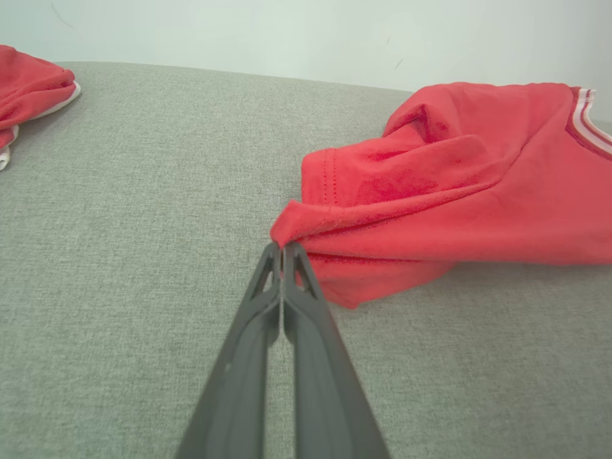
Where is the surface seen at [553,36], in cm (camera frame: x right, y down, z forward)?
(47.3, -37.2, 61.5)

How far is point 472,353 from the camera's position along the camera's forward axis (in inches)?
6.53

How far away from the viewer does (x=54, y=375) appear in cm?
11.9

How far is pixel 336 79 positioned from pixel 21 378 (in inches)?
24.91

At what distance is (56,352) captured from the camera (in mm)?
125

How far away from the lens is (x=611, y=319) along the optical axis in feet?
0.656

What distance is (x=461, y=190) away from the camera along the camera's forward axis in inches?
7.62

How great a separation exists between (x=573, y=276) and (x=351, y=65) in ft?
1.712

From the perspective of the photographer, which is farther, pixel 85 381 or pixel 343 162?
pixel 343 162

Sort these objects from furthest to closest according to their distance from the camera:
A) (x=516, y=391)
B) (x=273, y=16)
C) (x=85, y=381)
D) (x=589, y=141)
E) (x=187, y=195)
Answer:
(x=273, y=16) → (x=589, y=141) → (x=187, y=195) → (x=516, y=391) → (x=85, y=381)

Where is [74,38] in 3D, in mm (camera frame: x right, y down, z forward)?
(-398, -331, 489)

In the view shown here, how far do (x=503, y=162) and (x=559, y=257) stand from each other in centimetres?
7.4

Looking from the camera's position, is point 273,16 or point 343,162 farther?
point 273,16

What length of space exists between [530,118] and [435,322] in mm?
274

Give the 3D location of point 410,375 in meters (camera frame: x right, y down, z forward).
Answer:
(0.052, 0.072, 0.153)

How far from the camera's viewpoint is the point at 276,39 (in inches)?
21.59

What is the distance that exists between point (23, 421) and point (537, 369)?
24.8 cm

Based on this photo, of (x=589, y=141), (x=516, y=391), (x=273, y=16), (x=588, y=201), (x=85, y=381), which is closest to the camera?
(x=85, y=381)

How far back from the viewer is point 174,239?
0.174m

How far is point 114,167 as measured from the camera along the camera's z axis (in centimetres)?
20.6

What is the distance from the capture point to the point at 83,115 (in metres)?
0.250

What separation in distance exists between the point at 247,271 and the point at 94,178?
0.128m
